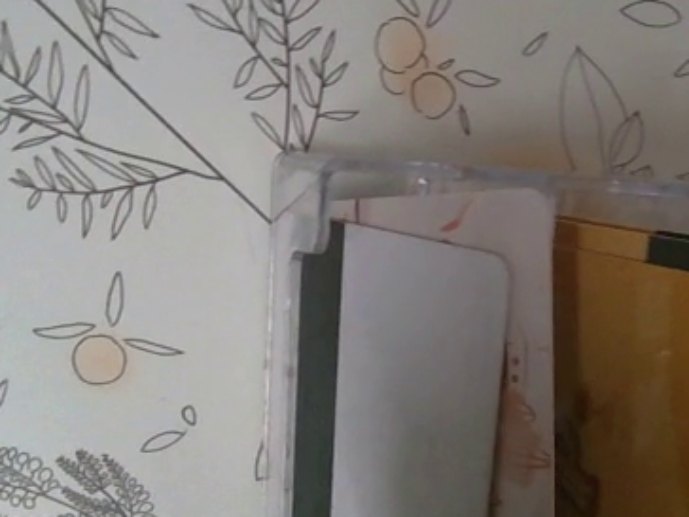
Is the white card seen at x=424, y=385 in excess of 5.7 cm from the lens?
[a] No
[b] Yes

[b]

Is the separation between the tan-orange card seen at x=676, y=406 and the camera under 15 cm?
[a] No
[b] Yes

[b]

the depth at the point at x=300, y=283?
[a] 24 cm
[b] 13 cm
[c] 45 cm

[b]

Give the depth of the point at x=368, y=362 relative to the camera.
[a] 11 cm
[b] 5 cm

[a]

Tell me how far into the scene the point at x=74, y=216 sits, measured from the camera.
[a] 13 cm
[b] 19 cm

[a]

